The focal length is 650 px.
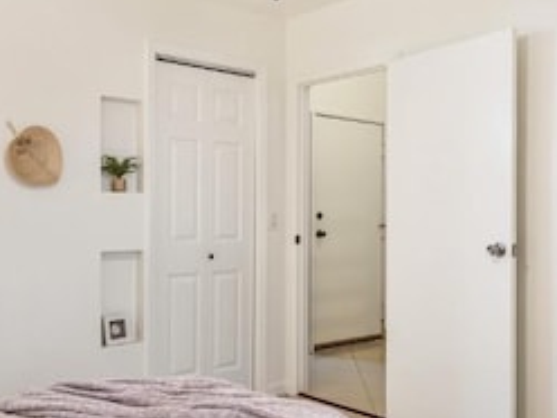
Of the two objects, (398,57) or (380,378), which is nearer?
(398,57)

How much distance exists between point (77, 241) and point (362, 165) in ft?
10.6

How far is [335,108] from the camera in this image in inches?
225

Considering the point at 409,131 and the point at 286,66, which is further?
the point at 286,66

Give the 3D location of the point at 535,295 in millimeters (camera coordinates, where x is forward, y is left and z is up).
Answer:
(3114, -1182, -406)

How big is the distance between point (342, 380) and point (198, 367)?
1.23 metres

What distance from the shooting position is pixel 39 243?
3.15m

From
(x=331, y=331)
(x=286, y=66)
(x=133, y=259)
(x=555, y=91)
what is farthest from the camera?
(x=331, y=331)

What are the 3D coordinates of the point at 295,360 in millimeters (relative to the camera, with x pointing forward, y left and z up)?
(4220, -94, -988)

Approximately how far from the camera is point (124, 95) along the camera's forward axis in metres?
3.50

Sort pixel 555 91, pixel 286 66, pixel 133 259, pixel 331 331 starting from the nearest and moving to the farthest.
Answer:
pixel 555 91, pixel 133 259, pixel 286 66, pixel 331 331

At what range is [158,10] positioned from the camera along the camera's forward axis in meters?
3.63

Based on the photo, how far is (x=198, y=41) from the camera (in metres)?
3.82

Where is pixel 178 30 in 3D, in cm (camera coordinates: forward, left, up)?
(372, 59, 102)

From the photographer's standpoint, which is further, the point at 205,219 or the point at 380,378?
the point at 380,378

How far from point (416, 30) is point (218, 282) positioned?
6.02 ft

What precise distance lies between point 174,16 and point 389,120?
1351mm

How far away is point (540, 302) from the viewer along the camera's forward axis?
3099 mm

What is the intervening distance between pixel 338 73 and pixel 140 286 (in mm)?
1742

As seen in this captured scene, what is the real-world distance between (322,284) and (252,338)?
5.02 feet

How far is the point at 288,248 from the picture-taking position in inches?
167

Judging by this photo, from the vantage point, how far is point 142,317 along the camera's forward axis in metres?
3.56

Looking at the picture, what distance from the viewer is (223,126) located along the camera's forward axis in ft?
13.1
